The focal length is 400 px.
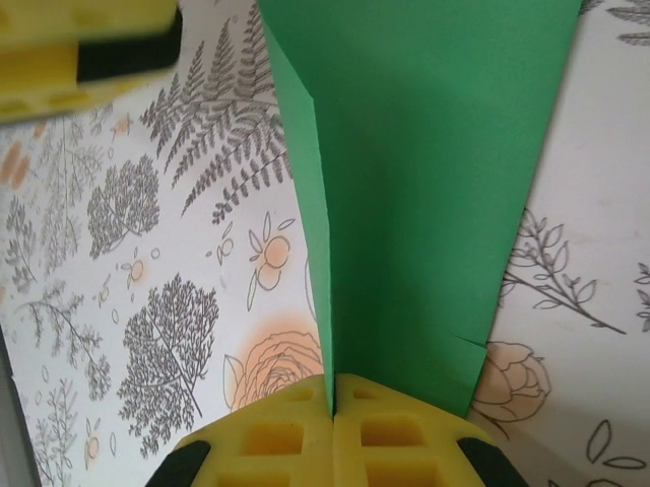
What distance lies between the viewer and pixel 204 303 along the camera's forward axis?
5.55 inches

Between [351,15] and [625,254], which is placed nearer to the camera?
[625,254]

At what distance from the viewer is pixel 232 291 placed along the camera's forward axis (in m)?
0.134

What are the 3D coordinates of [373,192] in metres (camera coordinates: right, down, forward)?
(0.012, -0.013, 0.104)

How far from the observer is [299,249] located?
12.2cm

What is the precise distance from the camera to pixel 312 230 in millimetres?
108

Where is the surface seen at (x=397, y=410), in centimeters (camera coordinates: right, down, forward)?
(1.3, 3.0, 7.2)

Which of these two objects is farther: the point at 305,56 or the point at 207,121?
the point at 207,121

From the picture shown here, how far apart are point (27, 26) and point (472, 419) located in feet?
0.336

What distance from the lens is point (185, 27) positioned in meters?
0.209

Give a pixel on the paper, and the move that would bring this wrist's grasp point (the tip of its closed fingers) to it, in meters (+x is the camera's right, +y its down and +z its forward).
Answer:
(438,183), offset (0.026, -0.050, 0.003)

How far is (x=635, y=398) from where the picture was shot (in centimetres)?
6.8

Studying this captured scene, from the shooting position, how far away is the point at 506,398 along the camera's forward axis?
0.261 feet

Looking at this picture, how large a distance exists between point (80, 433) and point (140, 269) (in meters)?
0.073

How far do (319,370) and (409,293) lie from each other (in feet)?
0.109

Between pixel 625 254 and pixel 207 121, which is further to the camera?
pixel 207 121

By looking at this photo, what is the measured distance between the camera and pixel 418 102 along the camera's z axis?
0.340ft

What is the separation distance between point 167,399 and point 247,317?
4.6 centimetres
